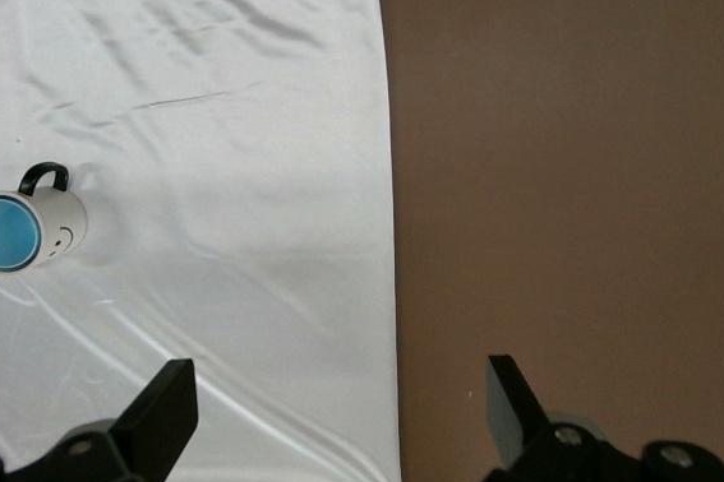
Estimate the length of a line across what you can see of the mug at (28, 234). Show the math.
Real span ~ 8.2 cm
Edge pixels: (10, 191), (40, 261)
Span in pixels = sqrt((40 - 10)**2 + (261 - 191)**2) = 76 px
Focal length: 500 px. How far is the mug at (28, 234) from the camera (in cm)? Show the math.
Distance = focal length * real span / span in pixels = 500 * 8.2 / 76 = 53.9 cm
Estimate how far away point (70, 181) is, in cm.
61.0
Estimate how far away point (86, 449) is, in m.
0.102
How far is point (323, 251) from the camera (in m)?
0.609
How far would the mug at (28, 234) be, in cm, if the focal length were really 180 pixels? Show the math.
Distance = focal length * real span / span in pixels = 180 * 8.2 / 76 = 19.4 cm
